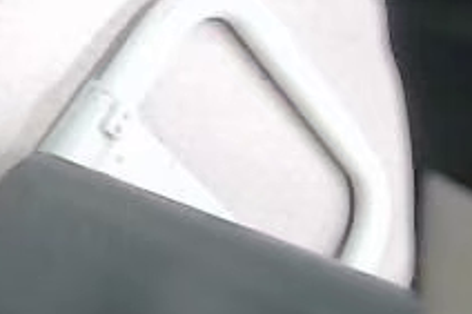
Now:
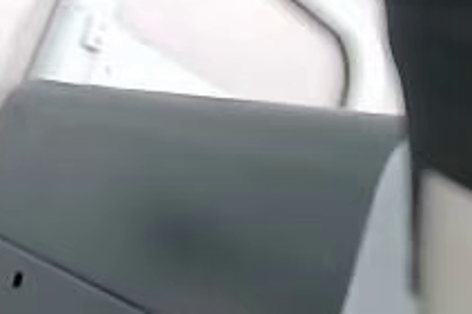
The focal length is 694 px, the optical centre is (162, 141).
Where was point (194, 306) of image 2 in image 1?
out of view
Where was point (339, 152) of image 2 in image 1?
out of view
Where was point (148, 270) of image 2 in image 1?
out of view
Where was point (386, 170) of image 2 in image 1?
out of view
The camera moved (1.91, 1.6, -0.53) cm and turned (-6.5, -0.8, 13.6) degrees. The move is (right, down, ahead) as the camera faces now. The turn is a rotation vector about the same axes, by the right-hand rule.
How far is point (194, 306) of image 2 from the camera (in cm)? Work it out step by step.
In image 1: out of view, so can't triangulate
Estimated depth ≈ 31.8 cm
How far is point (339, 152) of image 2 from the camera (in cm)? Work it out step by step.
In image 1: out of view, so can't triangulate
Estimated depth ≈ 30.1 cm
